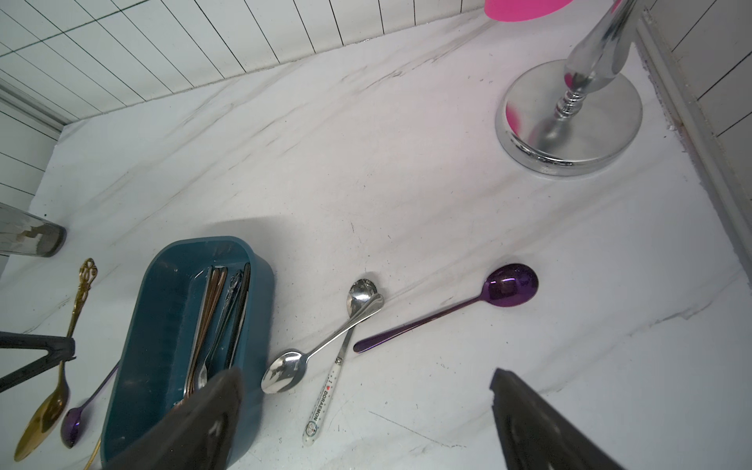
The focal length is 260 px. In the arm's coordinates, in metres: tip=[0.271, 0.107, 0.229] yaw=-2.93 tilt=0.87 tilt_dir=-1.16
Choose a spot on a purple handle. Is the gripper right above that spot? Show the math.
Purple handle: at (372, 341)
Going straight down, the gripper lands at: (411, 362)
Gap right in the picture ≈ -0.043 m
Gap up in the picture ≈ 0.019 m
Picture right, in the arm's axes = (cos(yaw), sin(yaw)) = (cos(-2.93), sin(-2.93)) = (-0.978, -0.210)
Picture up, in the arm's axes = (-sin(yaw), cos(yaw)) = (0.210, -0.978)
Move = gap right × picture right + gap up × picture up = -0.043 × (-0.978, -0.210) + 0.019 × (0.210, -0.978) = (0.046, -0.010) m
Goal = tip + move = (0.271, 0.107) + (0.046, -0.010) = (0.317, 0.097) m
Length of the move = √(0.046² + (-0.010)²) = 0.047 m
Lined up (within 0.02 m)? 0.047 ≥ 0.02, so no
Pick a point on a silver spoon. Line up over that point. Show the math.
Silver spoon: at (286, 373)
Going straight down, the gripper lands at: (411, 362)
Gap right in the picture ≈ -0.140 m
Gap up in the picture ≈ -0.012 m
Picture right, in the arm's axes = (cos(yaw), sin(yaw)) = (cos(-2.93), sin(-2.93)) = (-0.978, -0.210)
Picture up, in the arm's axes = (-sin(yaw), cos(yaw)) = (0.210, -0.978)
Move = gap right × picture right + gap up × picture up = -0.140 × (-0.978, -0.210) + (-0.012) × (0.210, -0.978) = (0.134, 0.041) m
Goal = tip + move = (0.271, 0.107) + (0.134, 0.041) = (0.405, 0.148) m
Length of the move = √(0.134² + 0.041²) = 0.140 m
Lined up to begin with (within 0.02 m)? 0.140 ≥ 0.02, so no
